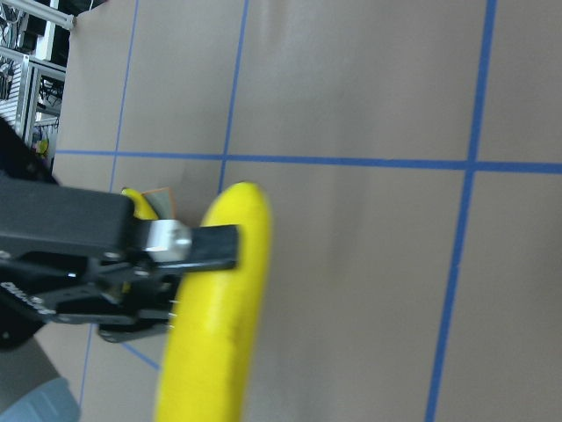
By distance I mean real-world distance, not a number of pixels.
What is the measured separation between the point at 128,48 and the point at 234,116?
0.452 metres

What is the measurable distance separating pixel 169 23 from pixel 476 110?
668mm

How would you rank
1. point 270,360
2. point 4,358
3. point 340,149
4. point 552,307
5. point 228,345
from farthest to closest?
point 270,360, point 340,149, point 552,307, point 4,358, point 228,345

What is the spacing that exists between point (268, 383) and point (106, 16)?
98.9 centimetres

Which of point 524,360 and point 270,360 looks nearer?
point 524,360

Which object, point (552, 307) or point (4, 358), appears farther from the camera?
point (552, 307)

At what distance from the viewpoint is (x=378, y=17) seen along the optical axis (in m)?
0.510

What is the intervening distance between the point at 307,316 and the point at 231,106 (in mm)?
369

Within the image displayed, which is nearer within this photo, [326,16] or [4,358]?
[4,358]

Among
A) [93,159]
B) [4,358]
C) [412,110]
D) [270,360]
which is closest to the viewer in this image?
[4,358]

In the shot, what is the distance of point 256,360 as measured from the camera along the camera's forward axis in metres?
0.606

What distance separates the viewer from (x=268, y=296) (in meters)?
0.599

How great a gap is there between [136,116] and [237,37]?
33.9 cm

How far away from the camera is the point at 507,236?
39.5cm

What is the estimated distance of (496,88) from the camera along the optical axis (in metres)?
0.412

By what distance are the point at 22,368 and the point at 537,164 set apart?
454 millimetres

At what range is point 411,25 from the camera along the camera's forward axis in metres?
0.480

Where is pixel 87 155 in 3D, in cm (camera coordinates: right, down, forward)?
(-51.1, -14.3, 106.8)

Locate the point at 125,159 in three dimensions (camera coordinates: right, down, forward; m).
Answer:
(-0.358, -0.114, 0.929)

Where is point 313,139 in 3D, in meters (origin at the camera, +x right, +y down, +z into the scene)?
(0.046, -0.098, 0.565)

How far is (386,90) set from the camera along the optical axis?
0.496 meters

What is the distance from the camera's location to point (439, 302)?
1.421 ft

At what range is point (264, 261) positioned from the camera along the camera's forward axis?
17.6 cm
